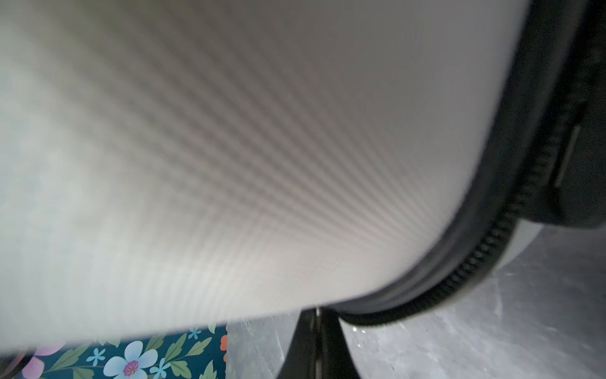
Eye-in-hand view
1. Tell me the distance from the viewpoint to pixel x=265, y=333.
353 mm or so.
2. Tell me the distance from the viewpoint to pixel x=532, y=321.
111 mm or so.
3. Tell me the distance from the viewpoint to pixel x=428, y=349.
150 mm or so.
4. Tell me the distance from the viewpoint to pixel x=518, y=363.
113 mm or so.
5. Tell me the distance from the viewpoint to pixel x=466, y=355.
132 mm or so.
